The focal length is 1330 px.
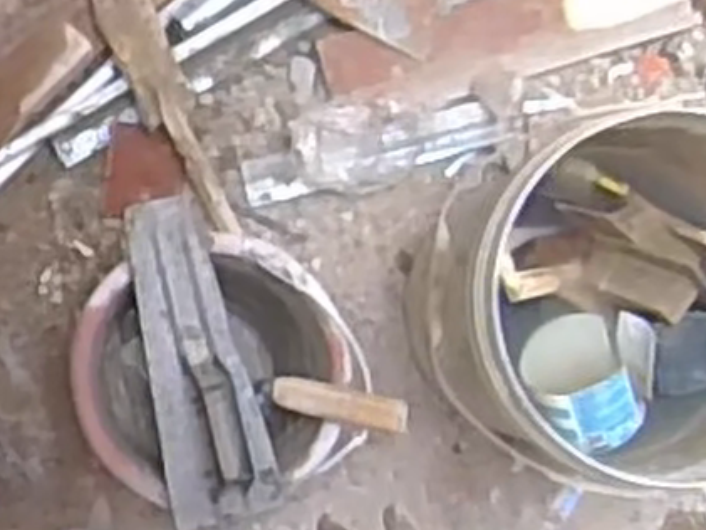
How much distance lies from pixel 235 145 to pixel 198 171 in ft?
0.22

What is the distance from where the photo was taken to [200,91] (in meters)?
1.31

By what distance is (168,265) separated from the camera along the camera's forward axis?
1.14m

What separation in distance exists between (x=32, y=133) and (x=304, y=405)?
0.38 m

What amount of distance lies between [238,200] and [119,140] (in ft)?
0.45

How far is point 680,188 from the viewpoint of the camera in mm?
1271

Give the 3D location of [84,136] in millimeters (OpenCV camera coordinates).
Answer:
(-261, -125, 1264)

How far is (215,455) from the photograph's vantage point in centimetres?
112.2

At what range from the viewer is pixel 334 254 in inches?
53.35

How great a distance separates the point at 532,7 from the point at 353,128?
0.756 ft

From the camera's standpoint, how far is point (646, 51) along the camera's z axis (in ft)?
4.74

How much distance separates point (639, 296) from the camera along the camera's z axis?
3.893 ft

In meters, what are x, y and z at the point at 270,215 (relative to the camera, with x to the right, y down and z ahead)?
(-0.086, -0.050, 1.343)

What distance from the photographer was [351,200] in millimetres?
1355

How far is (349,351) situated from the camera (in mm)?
1183

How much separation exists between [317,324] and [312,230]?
0.623 ft

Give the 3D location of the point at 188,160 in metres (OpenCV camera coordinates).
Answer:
(-0.160, -0.101, 1.269)
